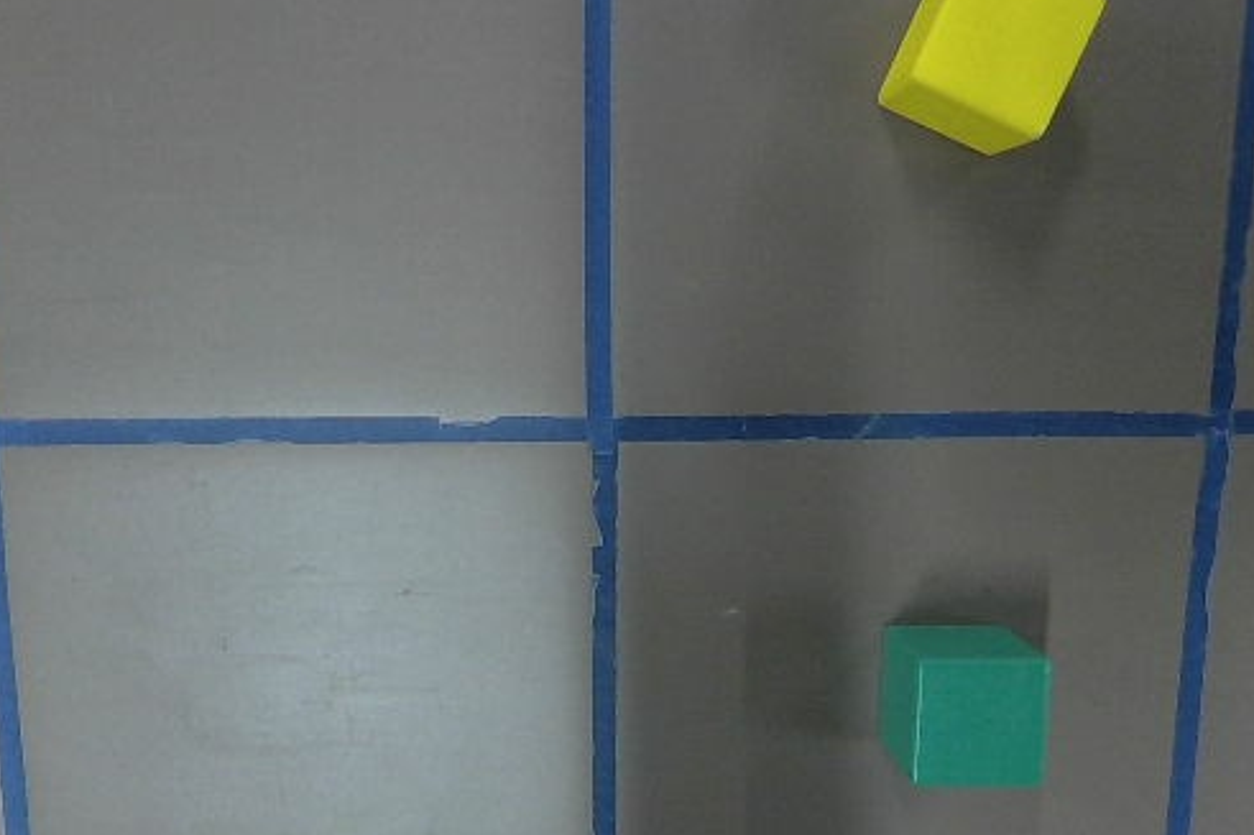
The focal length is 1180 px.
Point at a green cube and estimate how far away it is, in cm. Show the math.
Pixel: (966, 706)
Edges: (879, 706), (1050, 706)
Size in the image = 1050 - 879 = 171 px
True size ~ 6.5 cm
Depth = focal length * true size / size in the image = 1180 * 6.5 / 171 = 44.9 cm
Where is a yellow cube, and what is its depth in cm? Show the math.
Pixel: (994, 47)
Edges: (914, 12), (1068, 87)
Size in the image = sqrt((1068 - 914)**2 + (87 - 12)**2) = 171 px
True size ~ 5.9 cm
Depth = focal length * true size / size in the image = 1180 * 5.9 / 171 = 40.7 cm
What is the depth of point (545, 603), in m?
0.470
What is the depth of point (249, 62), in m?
0.430
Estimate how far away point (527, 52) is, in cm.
43.2
